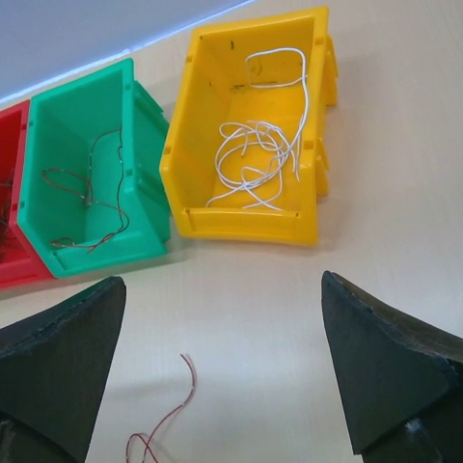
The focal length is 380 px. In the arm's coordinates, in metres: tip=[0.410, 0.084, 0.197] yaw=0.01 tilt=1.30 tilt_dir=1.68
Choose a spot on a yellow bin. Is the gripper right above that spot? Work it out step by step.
Yellow bin: pixel (217, 92)
Where the gripper would land: (307, 340)
Gap right in the image ≈ -0.056 m
Gap up in the image ≈ 0.227 m
Image right, in the arm's axes = (cos(yaw), sin(yaw)) = (cos(0.01), sin(0.01)) = (1.000, 0.010)
Image up, in the arm's axes = (-sin(yaw), cos(yaw)) = (-0.010, 1.000)
Move = gap right * image right + gap up * image up = -0.056 * (1.000, 0.010) + 0.227 * (-0.010, 1.000) = (-0.058, 0.226) m
Target = tip + move = (0.410, 0.084) + (-0.058, 0.226) = (0.352, 0.310) m
Distance to move = sqrt((-0.058)^2 + 0.226^2) = 0.233 m
Lined up (within 0.02 m)? 0.233 >= 0.02, so no
